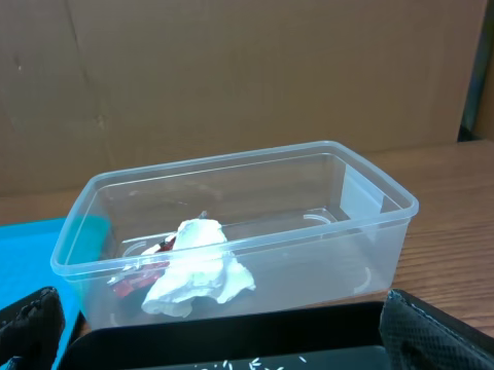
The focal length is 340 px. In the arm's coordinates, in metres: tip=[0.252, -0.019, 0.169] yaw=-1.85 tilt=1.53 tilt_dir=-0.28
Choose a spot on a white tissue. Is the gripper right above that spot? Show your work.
White tissue: pixel (206, 275)
Where the gripper would land: below the picture
Error right in the picture ≈ -0.026 m
Error up in the picture ≈ 0.151 m
Picture right, in the arm's axes = (cos(yaw), sin(yaw)) = (cos(-1.85), sin(-1.85)) = (-0.276, -0.961)
Picture up, in the arm's axes = (-sin(yaw), cos(yaw)) = (0.961, -0.276)
Move = error right × picture right + error up × picture up = -0.026 × (-0.276, -0.961) + 0.151 × (0.961, -0.276) = (0.152, -0.017) m
New position = tip + move = (0.252, -0.019) + (0.152, -0.017) = (0.404, -0.036) m
Distance to move = √(0.152² + (-0.017)²) = 0.153 m
Lined up (within 0.02 m)? 0.153 ≥ 0.02, so no
